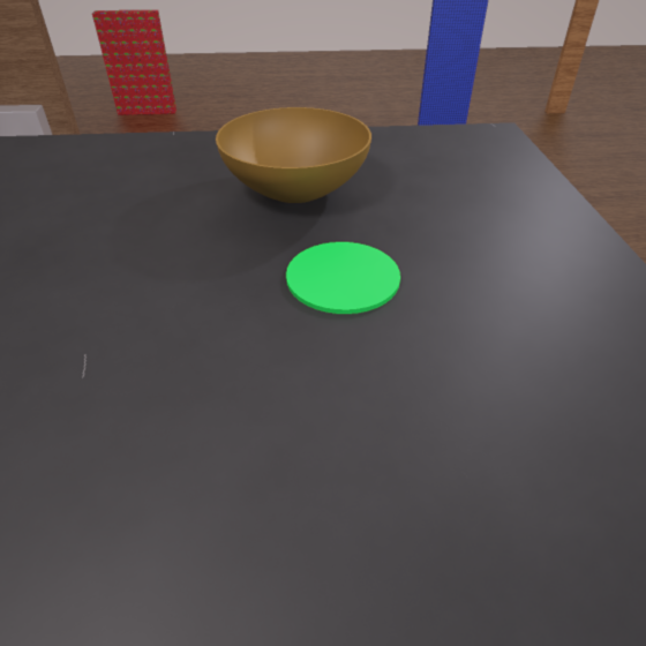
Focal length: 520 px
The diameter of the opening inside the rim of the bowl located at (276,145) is 138 millimeters.
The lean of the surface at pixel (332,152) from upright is 44°.
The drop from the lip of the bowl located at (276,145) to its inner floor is 49 millimeters.
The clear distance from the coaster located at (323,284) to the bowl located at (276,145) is 52 millimeters.
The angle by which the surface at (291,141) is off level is 50°.
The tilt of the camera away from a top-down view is 49°.
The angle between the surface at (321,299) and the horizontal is 1°.
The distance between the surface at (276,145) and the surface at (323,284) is 217 millimeters.
